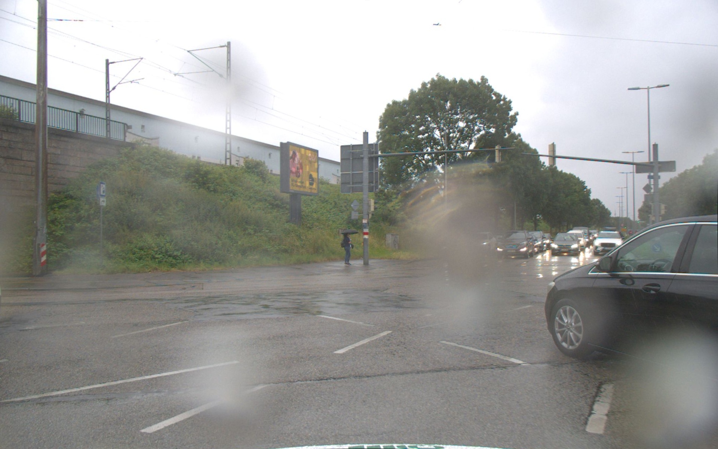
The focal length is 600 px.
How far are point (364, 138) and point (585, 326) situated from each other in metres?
24.5

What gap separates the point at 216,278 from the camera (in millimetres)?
23013

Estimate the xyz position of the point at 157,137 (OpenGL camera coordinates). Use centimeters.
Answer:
(-2531, 974, -7373)

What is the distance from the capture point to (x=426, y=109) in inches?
1803

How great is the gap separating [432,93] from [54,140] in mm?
27773

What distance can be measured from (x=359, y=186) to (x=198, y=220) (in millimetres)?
8268

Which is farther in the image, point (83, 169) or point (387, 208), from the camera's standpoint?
point (387, 208)

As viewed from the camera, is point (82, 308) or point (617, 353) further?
point (82, 308)

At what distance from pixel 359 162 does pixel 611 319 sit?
25.6 meters

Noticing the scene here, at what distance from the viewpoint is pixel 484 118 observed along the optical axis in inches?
1948

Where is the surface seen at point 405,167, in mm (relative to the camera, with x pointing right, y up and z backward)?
(3301, 4216, -49677)

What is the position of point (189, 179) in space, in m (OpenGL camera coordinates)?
(-9.63, 2.19, -33.10)

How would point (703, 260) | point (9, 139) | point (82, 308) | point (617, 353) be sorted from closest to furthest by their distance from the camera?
point (703, 260)
point (617, 353)
point (82, 308)
point (9, 139)

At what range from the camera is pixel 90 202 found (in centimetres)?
2796

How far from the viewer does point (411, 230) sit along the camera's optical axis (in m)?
55.5

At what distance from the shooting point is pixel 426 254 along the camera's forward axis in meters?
39.7

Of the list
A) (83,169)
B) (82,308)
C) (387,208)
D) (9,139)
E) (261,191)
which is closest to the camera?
(82,308)

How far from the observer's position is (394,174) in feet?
153

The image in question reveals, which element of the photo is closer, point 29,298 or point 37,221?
point 29,298

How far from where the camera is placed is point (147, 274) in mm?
24245

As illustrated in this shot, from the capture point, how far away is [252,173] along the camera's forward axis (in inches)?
1676

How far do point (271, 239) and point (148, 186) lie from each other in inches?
254

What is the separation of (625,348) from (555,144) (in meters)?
29.4
